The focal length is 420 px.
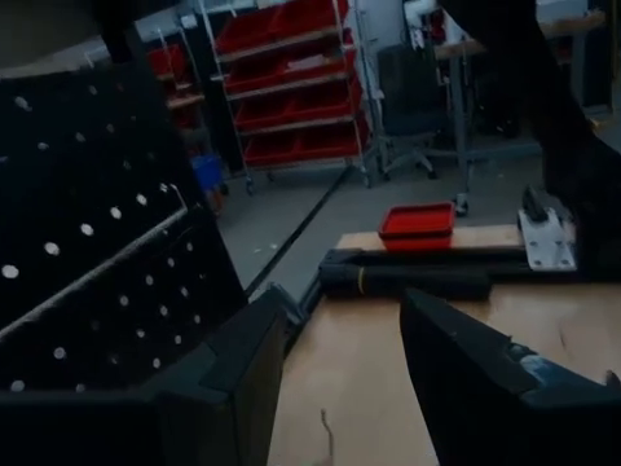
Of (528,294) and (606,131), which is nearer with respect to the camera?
(528,294)

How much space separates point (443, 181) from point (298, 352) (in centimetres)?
292.6

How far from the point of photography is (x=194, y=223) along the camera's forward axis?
421 millimetres

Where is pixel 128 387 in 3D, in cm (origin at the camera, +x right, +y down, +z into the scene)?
(-14.5, 12.3, 32.8)

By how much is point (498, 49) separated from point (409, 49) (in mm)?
3156

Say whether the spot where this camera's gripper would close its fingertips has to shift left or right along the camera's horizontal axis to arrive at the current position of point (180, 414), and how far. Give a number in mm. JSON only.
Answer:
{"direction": "left", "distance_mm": 21}

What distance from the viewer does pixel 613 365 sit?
0.40 metres

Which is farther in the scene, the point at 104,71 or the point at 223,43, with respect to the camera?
the point at 223,43

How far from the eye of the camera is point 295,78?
3.48 metres

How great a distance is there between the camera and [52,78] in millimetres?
303

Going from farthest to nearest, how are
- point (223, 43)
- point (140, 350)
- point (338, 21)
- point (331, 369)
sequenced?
1. point (223, 43)
2. point (338, 21)
3. point (331, 369)
4. point (140, 350)

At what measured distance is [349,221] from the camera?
115.30 inches

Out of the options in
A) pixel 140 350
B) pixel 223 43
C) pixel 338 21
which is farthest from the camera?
pixel 223 43

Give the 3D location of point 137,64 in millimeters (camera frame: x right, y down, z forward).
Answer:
(-159, -155, 381)

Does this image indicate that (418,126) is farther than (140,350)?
Yes

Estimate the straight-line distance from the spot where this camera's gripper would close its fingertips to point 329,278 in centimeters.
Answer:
49.8

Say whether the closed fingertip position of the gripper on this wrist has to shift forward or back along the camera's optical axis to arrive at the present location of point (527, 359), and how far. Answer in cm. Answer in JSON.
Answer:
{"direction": "back", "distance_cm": 4.1}

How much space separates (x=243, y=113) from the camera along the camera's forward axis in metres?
3.83

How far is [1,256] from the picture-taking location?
0.26m

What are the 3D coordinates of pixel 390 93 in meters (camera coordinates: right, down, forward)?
(0.652, -1.143, 3.452)

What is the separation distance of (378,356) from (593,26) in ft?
7.38

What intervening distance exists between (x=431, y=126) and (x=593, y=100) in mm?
1362

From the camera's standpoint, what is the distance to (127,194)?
0.35 metres

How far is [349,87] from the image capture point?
3.42 meters

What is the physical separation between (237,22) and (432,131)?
1.93m

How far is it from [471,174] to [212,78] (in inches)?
94.08

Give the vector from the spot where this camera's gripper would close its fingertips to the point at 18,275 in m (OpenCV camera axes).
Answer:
(-0.195, 0.007, 0.153)
